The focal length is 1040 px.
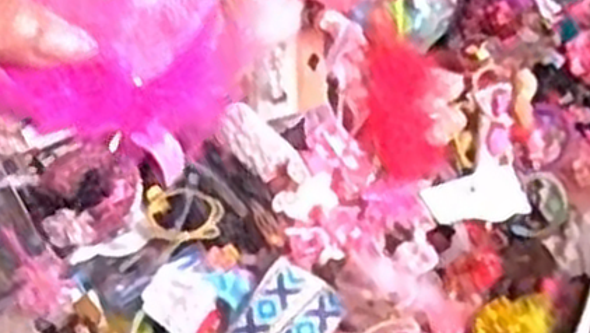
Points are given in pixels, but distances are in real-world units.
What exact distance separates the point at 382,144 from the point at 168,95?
0.45 metres

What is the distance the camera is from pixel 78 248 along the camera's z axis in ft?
2.44

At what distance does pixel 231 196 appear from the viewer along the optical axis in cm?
74.4

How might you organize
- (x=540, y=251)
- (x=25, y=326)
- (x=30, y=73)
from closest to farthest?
(x=30, y=73)
(x=25, y=326)
(x=540, y=251)

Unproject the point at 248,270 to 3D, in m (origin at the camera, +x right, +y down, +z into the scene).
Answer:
(-0.035, 0.077, 0.764)

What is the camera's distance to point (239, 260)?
2.541 ft

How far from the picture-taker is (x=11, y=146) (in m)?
0.79

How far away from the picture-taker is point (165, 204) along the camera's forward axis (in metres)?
0.77

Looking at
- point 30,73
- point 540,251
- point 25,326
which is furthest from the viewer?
point 540,251

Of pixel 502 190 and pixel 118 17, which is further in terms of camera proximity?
pixel 502 190

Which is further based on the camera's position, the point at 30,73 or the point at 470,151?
the point at 470,151

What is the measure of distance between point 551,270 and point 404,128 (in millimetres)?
172

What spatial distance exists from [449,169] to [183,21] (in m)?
0.50

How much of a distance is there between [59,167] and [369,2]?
0.862 ft

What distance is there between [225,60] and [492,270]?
250 mm

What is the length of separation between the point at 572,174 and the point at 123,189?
1.141 ft

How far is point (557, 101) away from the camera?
873 millimetres

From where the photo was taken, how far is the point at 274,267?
747 mm

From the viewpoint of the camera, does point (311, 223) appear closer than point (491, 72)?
Yes

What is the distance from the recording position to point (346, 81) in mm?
762

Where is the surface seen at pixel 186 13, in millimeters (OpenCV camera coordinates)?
(-32, -46, 309)

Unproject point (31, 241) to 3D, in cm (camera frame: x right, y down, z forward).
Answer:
(-19.0, 5.4, 73.7)

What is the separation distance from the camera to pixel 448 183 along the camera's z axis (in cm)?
78.2
